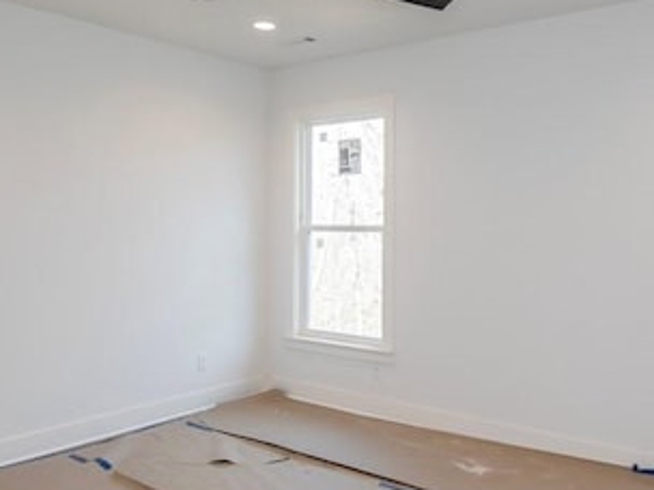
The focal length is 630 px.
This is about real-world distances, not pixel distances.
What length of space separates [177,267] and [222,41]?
1.74 meters

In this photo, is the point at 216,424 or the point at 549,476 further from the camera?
the point at 216,424

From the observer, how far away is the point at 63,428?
4257mm

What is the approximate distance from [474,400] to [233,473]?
171 centimetres

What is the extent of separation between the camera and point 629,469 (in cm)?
366

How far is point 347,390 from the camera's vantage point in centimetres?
505

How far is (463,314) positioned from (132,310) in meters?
2.38

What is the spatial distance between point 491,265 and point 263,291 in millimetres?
2168

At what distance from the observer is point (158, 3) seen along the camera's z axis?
385 centimetres

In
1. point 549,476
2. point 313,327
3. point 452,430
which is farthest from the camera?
point 313,327

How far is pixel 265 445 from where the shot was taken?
424 centimetres

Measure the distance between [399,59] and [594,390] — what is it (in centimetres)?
270

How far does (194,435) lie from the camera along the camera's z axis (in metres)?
4.42

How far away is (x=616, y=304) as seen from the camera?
3760 millimetres

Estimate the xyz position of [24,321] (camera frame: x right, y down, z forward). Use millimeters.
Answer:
(-1885, 475, 4089)

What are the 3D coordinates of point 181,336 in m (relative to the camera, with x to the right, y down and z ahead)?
(-1.11, 0.70, 4.98)

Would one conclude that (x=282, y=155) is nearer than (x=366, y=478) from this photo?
No

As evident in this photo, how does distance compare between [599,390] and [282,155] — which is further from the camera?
[282,155]

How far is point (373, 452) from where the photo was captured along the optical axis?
4079 millimetres

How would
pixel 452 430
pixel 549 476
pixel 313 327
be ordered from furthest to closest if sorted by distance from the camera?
1. pixel 313 327
2. pixel 452 430
3. pixel 549 476

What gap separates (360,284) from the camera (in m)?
5.10

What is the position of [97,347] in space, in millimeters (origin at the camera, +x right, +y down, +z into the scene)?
(-1563, 698, 4458)

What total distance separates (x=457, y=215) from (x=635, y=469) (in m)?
1.94
